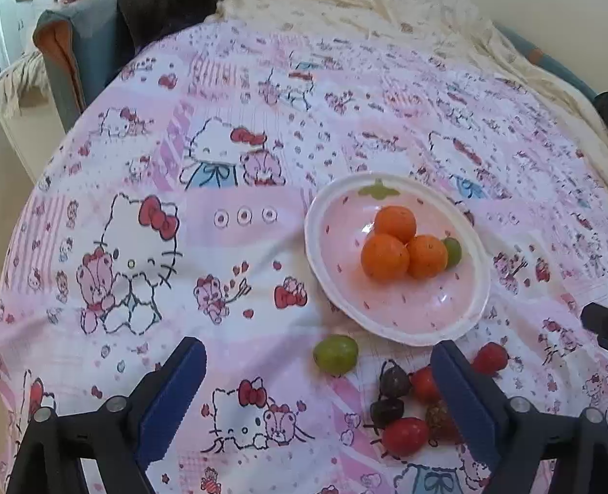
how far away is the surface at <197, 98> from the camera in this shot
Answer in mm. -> about 355 mm
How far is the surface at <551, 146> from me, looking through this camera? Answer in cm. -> about 51.3 cm
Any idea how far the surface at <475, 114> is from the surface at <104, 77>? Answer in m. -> about 0.679 m
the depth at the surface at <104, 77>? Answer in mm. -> about 343 mm
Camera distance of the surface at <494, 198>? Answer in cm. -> about 34.2 cm
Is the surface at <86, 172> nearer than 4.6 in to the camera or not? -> no
